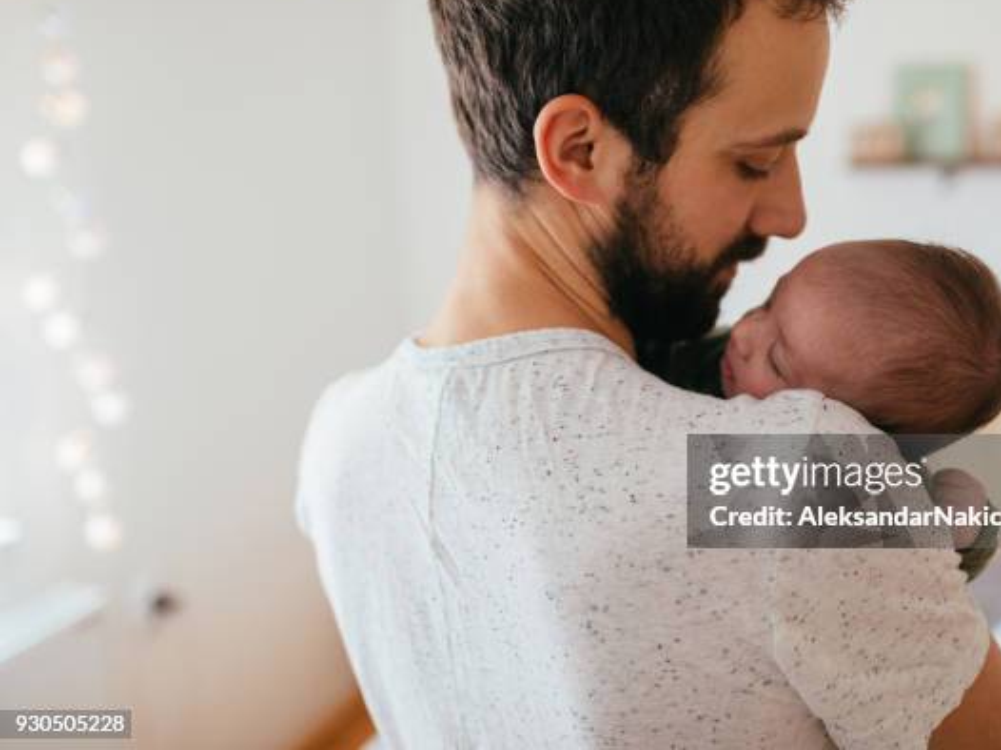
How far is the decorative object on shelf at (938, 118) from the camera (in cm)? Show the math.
Endpoints: (934, 62), (934, 162)
Physical size ≈ 21.3 cm
Apparent size = 162 - 62 = 100 px
Focal length ≈ 1020 px
Depth = focal length · physical size / apparent size = 1020 · 21.3 / 100 = 217.3 cm
